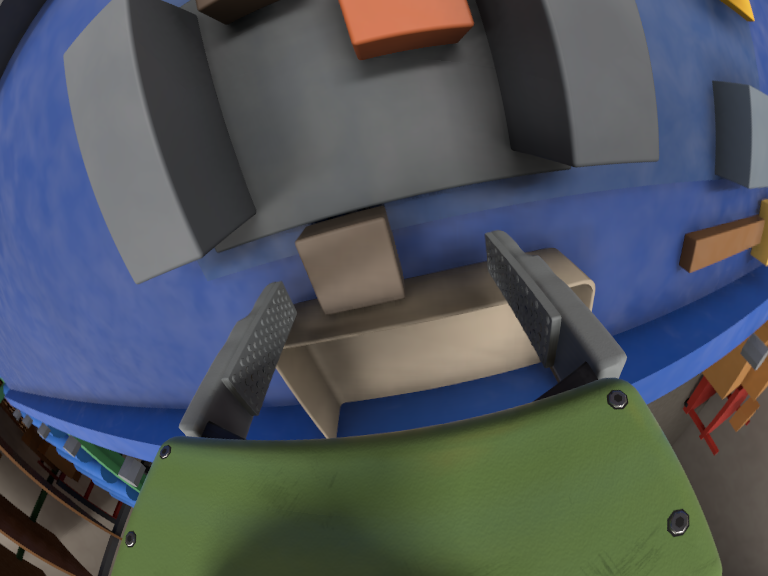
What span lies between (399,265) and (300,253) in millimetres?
58

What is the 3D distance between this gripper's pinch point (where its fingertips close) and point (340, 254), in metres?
0.026

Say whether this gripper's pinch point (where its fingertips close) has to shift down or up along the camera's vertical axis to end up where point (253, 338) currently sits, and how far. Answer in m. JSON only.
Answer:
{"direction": "down", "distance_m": 0.027}

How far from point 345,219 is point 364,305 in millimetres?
50

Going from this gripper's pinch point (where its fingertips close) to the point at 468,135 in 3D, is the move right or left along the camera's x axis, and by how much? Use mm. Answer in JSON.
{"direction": "right", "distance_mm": 42}

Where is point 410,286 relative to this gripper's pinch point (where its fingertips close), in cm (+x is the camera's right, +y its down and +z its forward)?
(1.6, 0.5, 3.3)

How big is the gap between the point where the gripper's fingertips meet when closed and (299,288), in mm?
78

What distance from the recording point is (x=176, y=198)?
0.282ft

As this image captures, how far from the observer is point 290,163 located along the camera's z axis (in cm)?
13.6

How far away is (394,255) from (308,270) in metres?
0.048

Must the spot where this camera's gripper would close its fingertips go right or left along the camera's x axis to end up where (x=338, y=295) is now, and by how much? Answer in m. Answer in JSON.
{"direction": "left", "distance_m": 0.026}

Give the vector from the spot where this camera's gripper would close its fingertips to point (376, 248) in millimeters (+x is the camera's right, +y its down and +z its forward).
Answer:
(-4, -14, 4)

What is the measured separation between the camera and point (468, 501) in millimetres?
32

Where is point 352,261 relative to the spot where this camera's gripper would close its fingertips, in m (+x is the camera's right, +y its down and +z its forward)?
(-0.017, -0.008, 0.008)

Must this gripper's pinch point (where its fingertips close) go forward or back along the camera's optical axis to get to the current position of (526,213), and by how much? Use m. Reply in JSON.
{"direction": "forward", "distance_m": 0.023}

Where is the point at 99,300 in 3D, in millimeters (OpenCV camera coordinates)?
(-301, 13, 205)

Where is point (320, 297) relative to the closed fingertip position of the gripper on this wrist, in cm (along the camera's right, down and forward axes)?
(-3.7, 1.2, 2.0)

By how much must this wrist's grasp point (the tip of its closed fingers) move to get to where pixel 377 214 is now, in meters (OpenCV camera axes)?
(-0.003, -0.032, 0.003)

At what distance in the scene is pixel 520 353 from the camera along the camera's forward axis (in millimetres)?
227

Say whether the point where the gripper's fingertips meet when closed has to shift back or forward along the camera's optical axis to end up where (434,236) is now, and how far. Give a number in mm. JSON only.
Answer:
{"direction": "forward", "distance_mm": 32}
